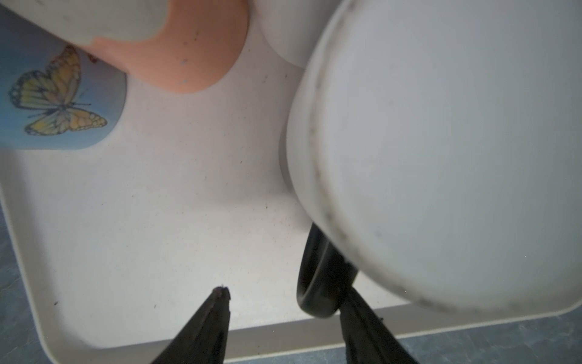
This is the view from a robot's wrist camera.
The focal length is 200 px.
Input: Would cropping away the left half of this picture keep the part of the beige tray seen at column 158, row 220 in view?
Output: No
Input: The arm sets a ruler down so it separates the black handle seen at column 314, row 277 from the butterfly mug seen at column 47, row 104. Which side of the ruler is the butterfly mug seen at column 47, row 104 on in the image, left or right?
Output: Left
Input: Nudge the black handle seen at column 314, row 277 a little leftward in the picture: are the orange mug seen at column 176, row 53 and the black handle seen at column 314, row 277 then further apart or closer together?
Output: Closer together
